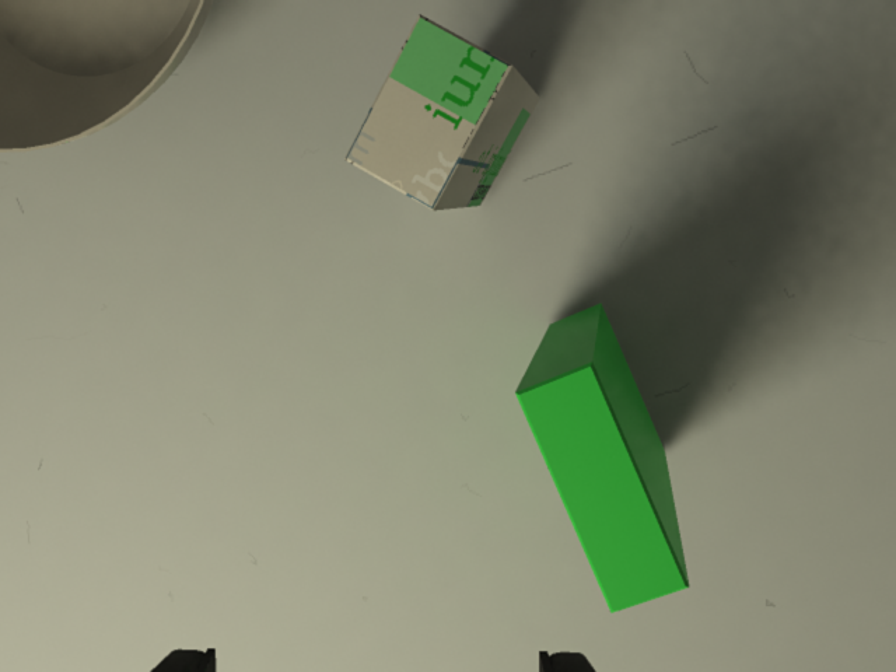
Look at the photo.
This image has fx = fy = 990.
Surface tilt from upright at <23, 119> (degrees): 30
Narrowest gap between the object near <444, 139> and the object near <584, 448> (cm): 5
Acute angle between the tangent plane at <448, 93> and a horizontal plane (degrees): 0
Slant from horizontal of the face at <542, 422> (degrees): 0
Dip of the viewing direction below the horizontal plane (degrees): 77
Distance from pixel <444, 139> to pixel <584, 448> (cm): 9
